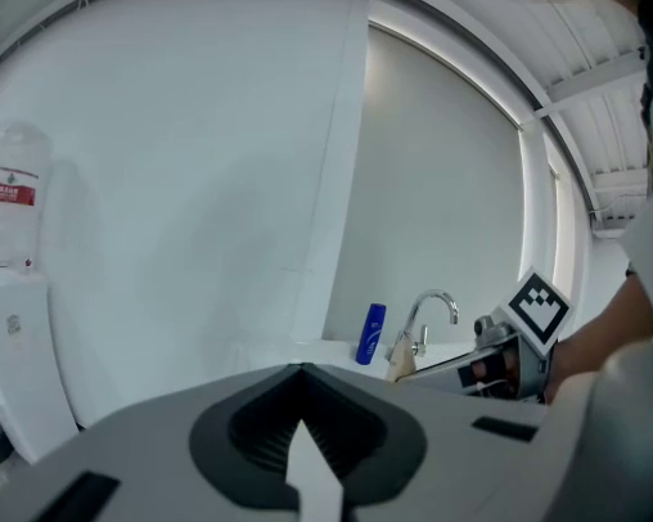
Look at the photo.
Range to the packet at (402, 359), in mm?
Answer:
approximately 188 mm
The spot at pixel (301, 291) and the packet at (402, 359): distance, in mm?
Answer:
approximately 363 mm
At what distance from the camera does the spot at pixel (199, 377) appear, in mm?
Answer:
approximately 439 mm
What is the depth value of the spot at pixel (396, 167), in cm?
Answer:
approximately 76.7 cm
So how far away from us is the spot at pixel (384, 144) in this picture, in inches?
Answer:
approximately 29.6 in
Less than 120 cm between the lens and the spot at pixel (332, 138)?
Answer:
yes
